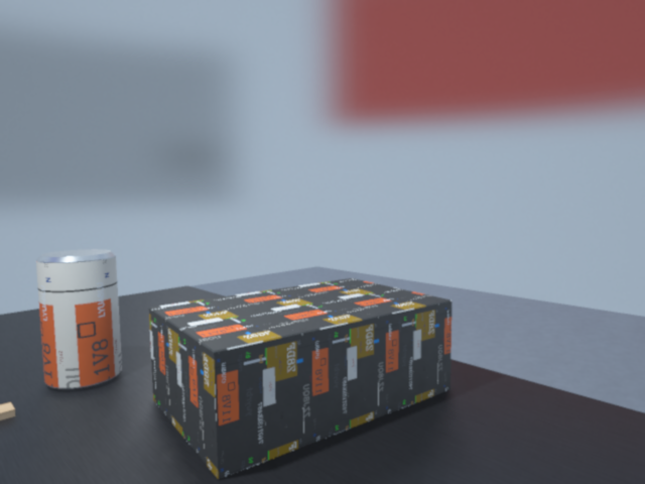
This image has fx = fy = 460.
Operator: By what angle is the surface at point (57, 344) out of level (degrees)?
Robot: 90 degrees
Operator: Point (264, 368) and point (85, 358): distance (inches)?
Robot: 8.4 inches
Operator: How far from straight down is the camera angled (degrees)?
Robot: 84 degrees
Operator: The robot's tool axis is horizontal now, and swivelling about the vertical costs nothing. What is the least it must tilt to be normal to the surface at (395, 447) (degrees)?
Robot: 90 degrees
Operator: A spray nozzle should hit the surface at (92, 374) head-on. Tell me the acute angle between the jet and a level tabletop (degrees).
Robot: 0 degrees
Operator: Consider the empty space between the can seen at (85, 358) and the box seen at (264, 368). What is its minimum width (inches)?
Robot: 2.6 inches
